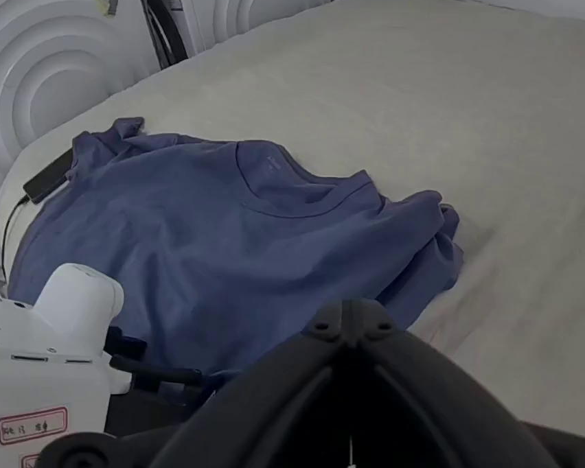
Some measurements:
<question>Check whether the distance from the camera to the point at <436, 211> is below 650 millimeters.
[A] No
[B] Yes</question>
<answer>B</answer>
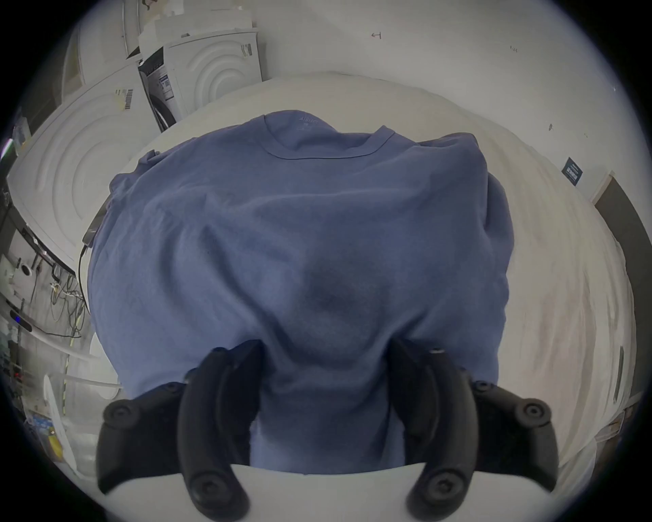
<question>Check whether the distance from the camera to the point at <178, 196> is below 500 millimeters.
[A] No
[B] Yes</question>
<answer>B</answer>
